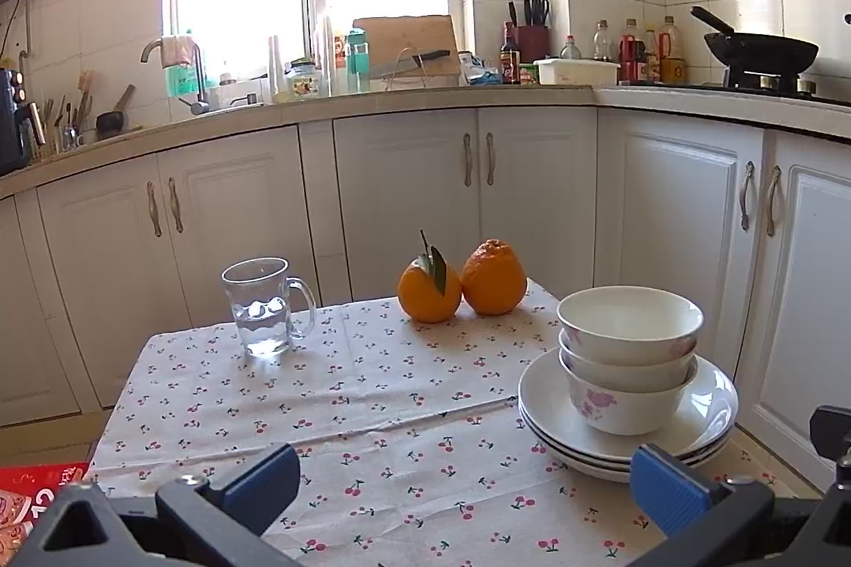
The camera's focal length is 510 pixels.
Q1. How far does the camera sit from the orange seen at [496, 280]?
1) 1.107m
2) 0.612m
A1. 2

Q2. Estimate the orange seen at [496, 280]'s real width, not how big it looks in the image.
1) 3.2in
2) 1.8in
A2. 1

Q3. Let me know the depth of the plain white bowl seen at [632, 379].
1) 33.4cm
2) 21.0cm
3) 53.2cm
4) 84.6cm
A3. 1

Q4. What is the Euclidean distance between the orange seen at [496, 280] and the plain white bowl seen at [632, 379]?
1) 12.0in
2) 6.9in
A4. 1

